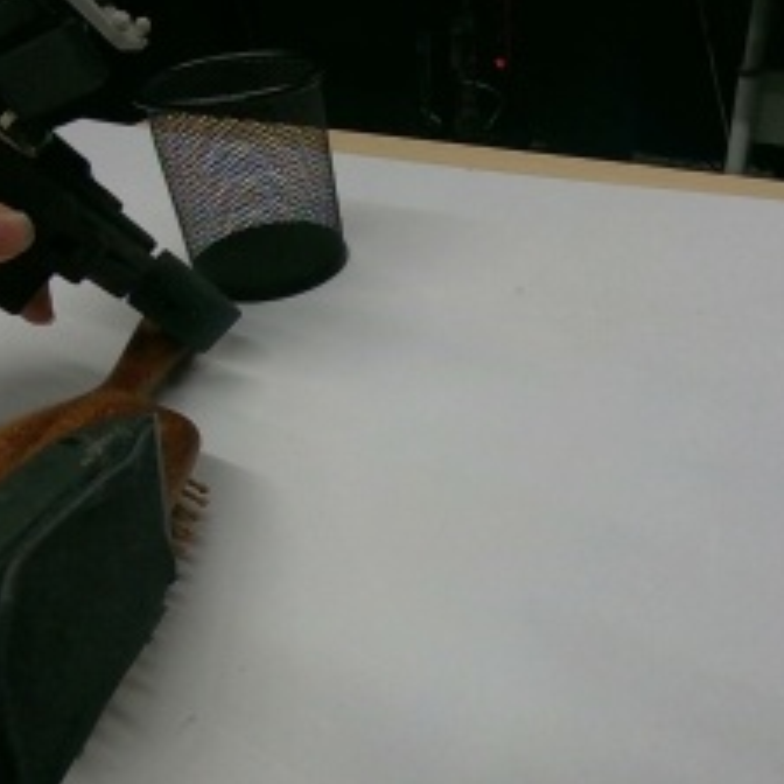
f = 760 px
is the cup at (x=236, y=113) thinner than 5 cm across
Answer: Nope
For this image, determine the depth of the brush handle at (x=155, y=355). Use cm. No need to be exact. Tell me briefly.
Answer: From the lens, the brush handle at (x=155, y=355) is about 31 cm away.
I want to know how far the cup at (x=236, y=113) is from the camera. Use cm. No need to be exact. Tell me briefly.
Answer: In this image, the depth of the cup at (x=236, y=113) is roughly 32 cm.
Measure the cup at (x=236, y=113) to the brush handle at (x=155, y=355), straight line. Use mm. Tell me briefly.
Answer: The cup at (x=236, y=113) and the brush handle at (x=155, y=355) are 108 mm apart.
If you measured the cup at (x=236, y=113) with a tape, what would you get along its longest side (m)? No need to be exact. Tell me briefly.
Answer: Measured along its longest side, the cup at (x=236, y=113) is about 0.13 m.
